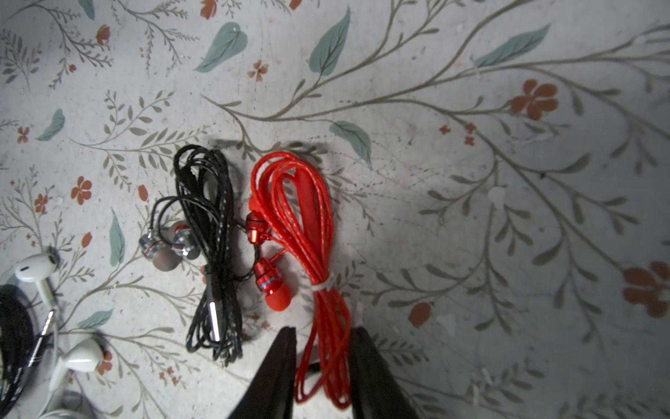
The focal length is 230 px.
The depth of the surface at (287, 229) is 10.5 centimetres.
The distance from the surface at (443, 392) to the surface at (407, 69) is 13.2 centimetres.
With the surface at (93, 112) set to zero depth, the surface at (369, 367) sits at -7.7 centimetres.
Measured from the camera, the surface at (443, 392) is 9.8 centimetres away.
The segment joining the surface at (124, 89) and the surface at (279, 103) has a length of 10.5 centimetres.
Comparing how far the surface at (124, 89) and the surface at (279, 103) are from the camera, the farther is the surface at (124, 89).
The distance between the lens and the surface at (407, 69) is 10.8 centimetres.
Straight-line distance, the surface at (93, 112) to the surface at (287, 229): 15.4 centimetres.
